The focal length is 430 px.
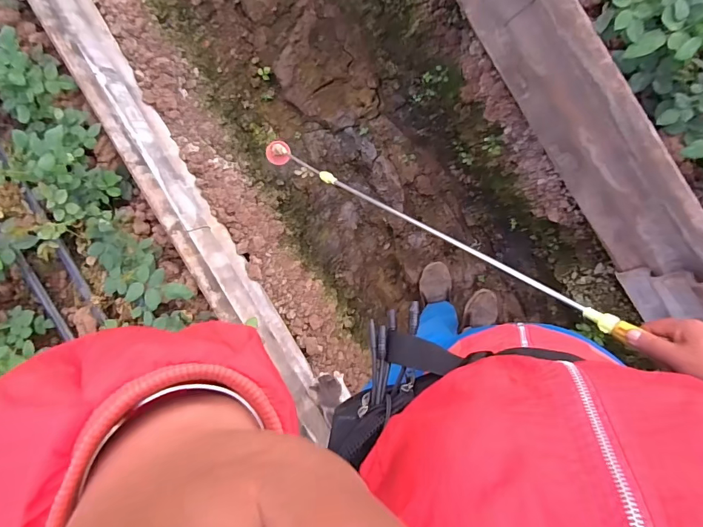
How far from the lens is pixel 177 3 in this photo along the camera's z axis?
1.29 meters

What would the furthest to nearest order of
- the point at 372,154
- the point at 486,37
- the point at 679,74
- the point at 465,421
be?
the point at 372,154, the point at 486,37, the point at 679,74, the point at 465,421

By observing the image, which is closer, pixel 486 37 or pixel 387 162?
pixel 486 37

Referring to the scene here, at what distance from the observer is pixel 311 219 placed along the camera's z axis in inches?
52.07

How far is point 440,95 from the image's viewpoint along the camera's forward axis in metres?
1.20

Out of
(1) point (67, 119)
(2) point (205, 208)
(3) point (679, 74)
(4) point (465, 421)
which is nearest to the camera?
(4) point (465, 421)

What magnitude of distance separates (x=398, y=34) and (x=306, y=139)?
1.327ft

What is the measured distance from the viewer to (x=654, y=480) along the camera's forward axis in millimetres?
199

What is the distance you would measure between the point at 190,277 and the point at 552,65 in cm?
85.8

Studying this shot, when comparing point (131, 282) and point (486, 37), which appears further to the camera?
point (486, 37)

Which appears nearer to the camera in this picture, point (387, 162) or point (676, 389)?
point (676, 389)

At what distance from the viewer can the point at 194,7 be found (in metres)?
1.31

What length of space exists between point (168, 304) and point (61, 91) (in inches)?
19.25

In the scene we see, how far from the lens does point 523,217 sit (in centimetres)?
119.8

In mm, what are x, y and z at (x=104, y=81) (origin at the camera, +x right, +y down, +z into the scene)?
(-568, -419, 978)

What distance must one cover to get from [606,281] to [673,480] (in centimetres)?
100.6

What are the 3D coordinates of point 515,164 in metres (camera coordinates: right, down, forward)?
(0.430, -0.260, 1.114)

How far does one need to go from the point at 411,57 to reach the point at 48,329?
3.769ft

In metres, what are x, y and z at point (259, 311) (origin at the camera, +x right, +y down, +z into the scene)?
(-0.231, 0.120, 1.070)

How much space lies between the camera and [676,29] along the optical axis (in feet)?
1.91

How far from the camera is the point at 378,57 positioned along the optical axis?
50.20 inches

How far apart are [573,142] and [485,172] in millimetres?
283

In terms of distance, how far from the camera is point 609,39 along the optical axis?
2.360 feet
